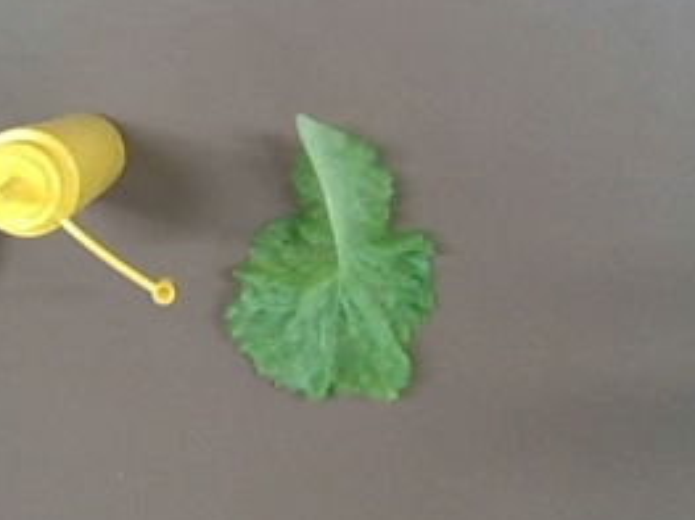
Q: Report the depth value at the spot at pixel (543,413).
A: about 61.6 cm
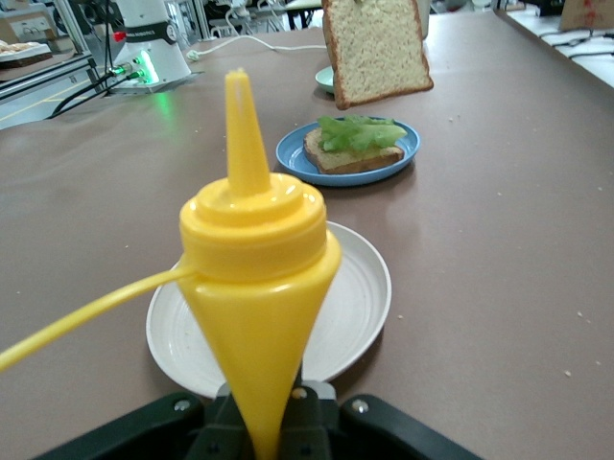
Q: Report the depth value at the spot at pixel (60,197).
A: about 53.8 cm
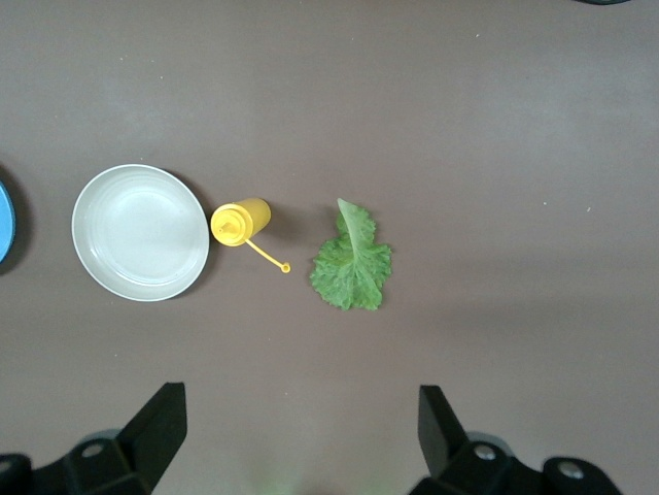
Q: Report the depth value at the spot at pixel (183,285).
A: about 58.1 cm
